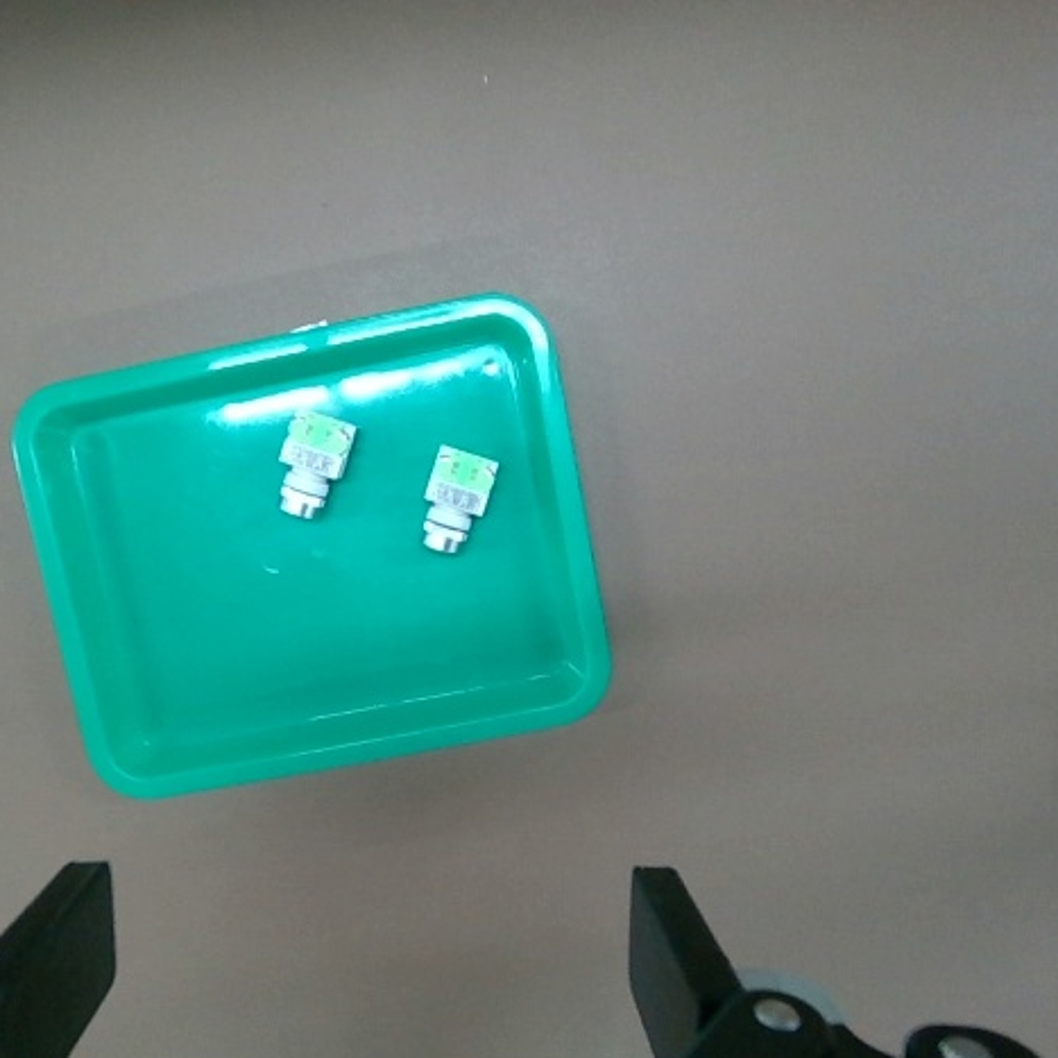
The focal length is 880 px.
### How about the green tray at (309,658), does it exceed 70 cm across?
No.

